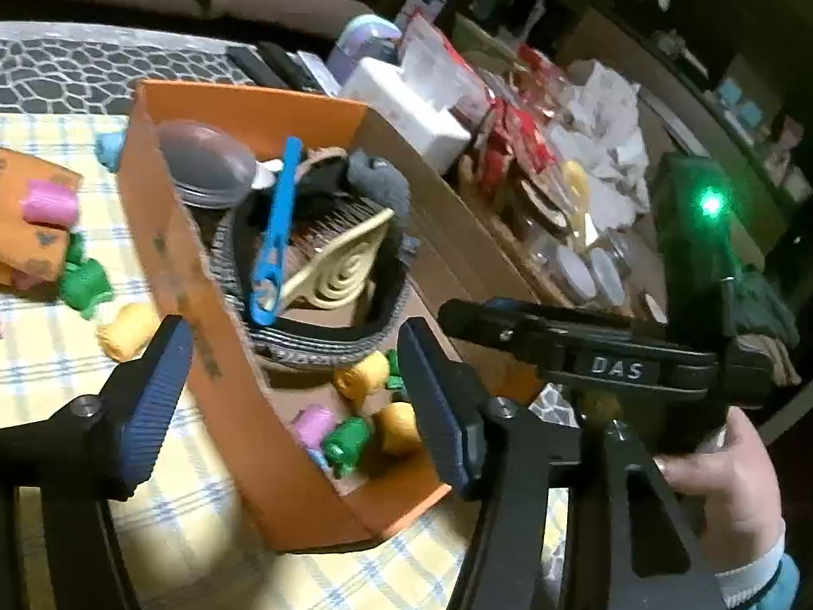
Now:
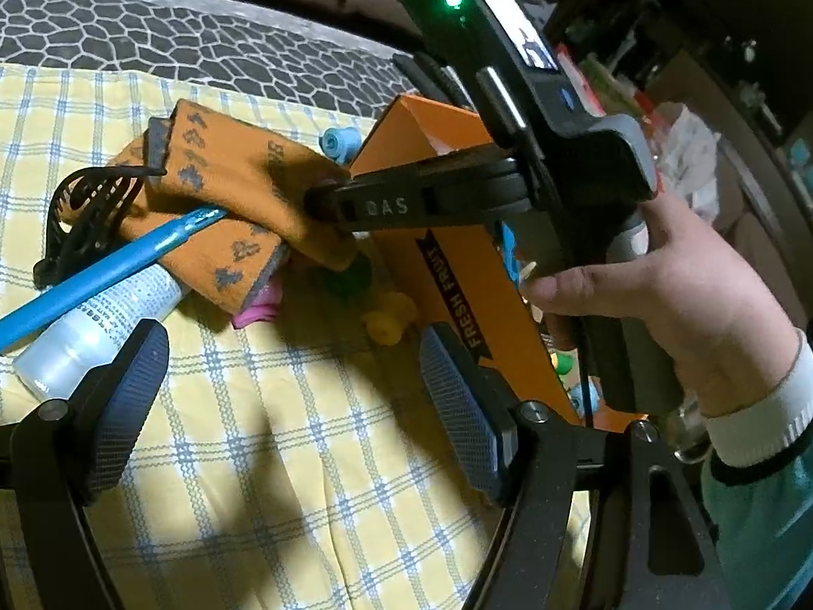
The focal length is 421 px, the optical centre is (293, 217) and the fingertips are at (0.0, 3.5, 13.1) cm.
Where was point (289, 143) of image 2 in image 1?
[14, 157]
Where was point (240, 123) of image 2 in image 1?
out of view
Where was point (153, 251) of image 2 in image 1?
out of view
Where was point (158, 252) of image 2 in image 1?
out of view
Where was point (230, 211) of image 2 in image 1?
out of view
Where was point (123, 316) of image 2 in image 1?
out of view
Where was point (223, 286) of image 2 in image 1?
out of view
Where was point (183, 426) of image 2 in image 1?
out of view
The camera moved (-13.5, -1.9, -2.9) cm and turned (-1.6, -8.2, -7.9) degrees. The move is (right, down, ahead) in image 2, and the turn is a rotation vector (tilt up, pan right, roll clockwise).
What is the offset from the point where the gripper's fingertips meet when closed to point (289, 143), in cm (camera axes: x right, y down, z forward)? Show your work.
Match in image 1: (14, 157)
Lens distortion: too large to triangulate
Depth by eye ~ 27.5 cm
Right of the camera = (x - centre x) * depth / focal length = (289 - 293) * 27.5 / 421 = -0.3 cm
Down from the camera = (y - centre y) * depth / focal length = (143 - 217) * 27.5 / 421 = -4.8 cm
Offset = (right, down, depth) - fingertips = (-0.3, -4.8, 27.5) - (0.0, 3.5, 13.1) = (-0.3, -8.3, 14.4) cm
If I closed now, would that point be between the fingertips? no
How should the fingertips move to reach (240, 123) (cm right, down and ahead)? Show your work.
Match in image 1: out of view, so can't triangulate
Depth by eye ~ 26.3 cm
Right of the camera ~ -3.4 cm
Down from the camera ~ -6.0 cm
Offset = (right, down, depth) - fingertips = (-3.4, -6.0, 26.3) - (0.0, 3.5, 13.1) = (-3.4, -9.5, 13.2) cm
If I closed now, would that point be between the fingertips? no
